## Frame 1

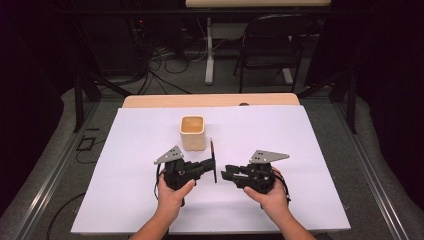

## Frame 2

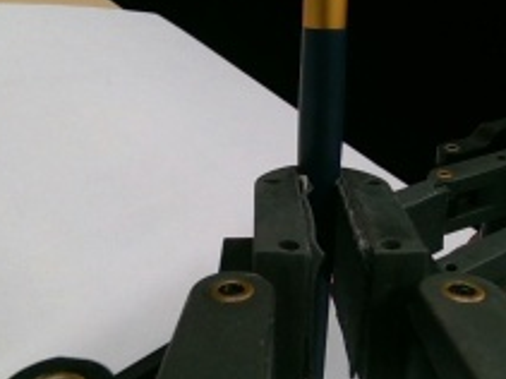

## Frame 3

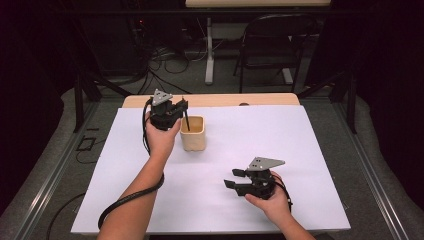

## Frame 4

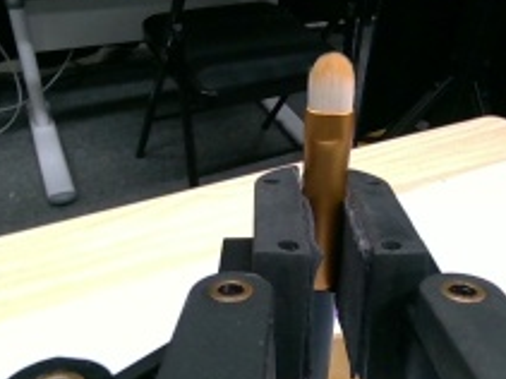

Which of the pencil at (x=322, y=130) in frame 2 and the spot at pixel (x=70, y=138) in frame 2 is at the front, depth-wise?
the pencil at (x=322, y=130) in frame 2
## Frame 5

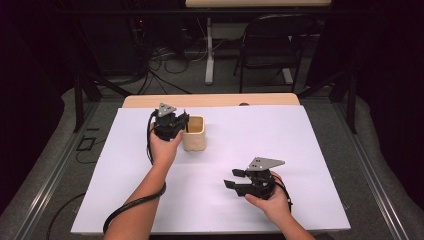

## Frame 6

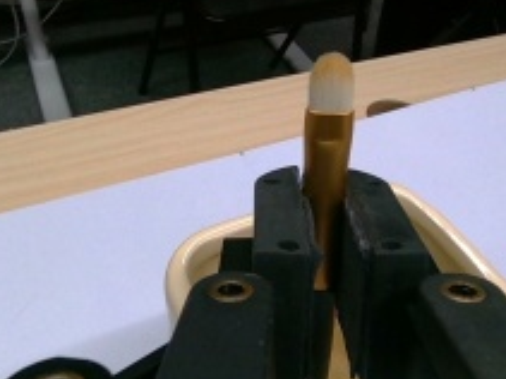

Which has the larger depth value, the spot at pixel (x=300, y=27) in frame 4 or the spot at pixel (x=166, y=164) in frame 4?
the spot at pixel (x=166, y=164) in frame 4
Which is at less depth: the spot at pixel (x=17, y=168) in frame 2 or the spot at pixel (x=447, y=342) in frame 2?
the spot at pixel (x=447, y=342) in frame 2
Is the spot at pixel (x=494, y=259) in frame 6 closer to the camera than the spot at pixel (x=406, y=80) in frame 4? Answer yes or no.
yes
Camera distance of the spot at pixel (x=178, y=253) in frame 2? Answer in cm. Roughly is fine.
29 centimeters
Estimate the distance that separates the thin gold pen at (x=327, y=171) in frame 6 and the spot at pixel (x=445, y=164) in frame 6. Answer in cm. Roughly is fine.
26 centimeters
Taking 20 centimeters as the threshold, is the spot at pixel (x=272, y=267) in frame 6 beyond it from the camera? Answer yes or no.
no
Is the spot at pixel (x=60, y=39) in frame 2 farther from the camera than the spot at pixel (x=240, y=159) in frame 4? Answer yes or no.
no
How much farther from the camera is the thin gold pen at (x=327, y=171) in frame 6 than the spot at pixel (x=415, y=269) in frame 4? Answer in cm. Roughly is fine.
2 centimeters
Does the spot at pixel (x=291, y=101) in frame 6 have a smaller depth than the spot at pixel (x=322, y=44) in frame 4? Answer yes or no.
yes
